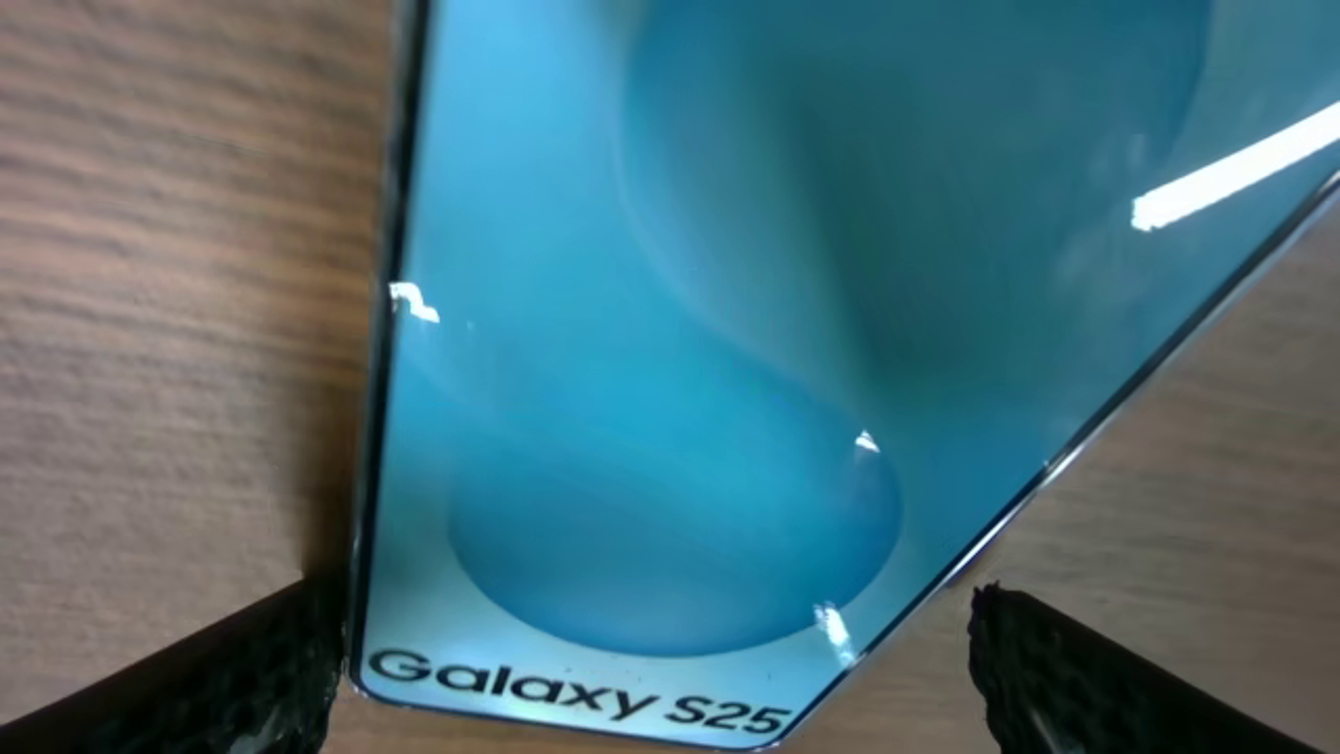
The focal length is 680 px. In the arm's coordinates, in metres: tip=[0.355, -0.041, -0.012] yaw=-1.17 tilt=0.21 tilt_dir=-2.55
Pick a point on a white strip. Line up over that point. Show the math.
White strip: pixel (1221, 179)
Going straight down, the gripper lands at: (665, 620)
Gap right in the picture: about 0.050 m
Gap up in the picture: about 0.062 m
Picture right, in the arm's axes = (cos(yaw), sin(yaw)) = (cos(-1.17), sin(-1.17)) = (0.390, -0.921)
Picture up, in the arm's axes = (-sin(yaw), cos(yaw)) = (0.921, 0.390)
Move = gap right * picture right + gap up * picture up = 0.050 * (0.390, -0.921) + 0.062 * (0.921, 0.390) = (0.077, -0.022) m
Target = tip + move = (0.355, -0.041) + (0.077, -0.022) = (0.432, -0.063) m
Distance to move = sqrt(0.077^2 + (-0.022)^2) = 0.080 m
Lined up to begin with (within 0.02 m)? 0.080 >= 0.02, so no
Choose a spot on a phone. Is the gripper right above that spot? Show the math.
Phone: pixel (817, 241)
Going straight down, the gripper lands at: (665, 620)
Gap right in the picture: about 0.013 m
Gap up in the picture: about 0.057 m
Picture right, in the arm's axes = (cos(yaw), sin(yaw)) = (cos(-1.17), sin(-1.17)) = (0.390, -0.921)
Picture up, in the arm's axes = (-sin(yaw), cos(yaw)) = (0.921, 0.390)
Move = gap right * picture right + gap up * picture up = 0.013 * (0.390, -0.921) + 0.057 * (0.921, 0.390) = (0.058, 0.010) m
Target = tip + move = (0.355, -0.041) + (0.058, 0.010) = (0.413, -0.031) m
Distance to move = sqrt(0.058^2 + 0.010^2) = 0.059 m
Lined up (within 0.02 m)? 0.059 >= 0.02, so no
